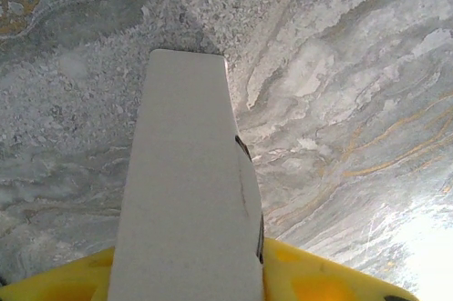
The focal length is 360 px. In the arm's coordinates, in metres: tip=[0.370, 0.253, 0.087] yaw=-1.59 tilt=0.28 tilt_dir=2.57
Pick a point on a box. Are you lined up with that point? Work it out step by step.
Box: pixel (188, 207)
Where the gripper would land: (215, 102)
Error right in the picture ~ -0.001 m
Error up in the picture ~ 0.022 m (measured parallel to the ground, though from here the point appears below the landing spot)
Picture right, in the arm's axes = (cos(yaw), sin(yaw)) = (cos(-1.59), sin(-1.59)) = (-0.019, -1.000)
Picture up, in the arm's axes = (-sin(yaw), cos(yaw)) = (1.000, -0.019)
Move = error right * picture right + error up * picture up = -0.001 * (-0.019, -1.000) + 0.022 * (1.000, -0.019) = (0.022, 0.001) m
New position = tip + move = (0.370, 0.253) + (0.022, 0.001) = (0.392, 0.254) m
Distance to move = sqrt(0.022**2 + 0.001**2) = 0.022 m
Lined up (within 0.02 m)? 0.022 >= 0.02, so no
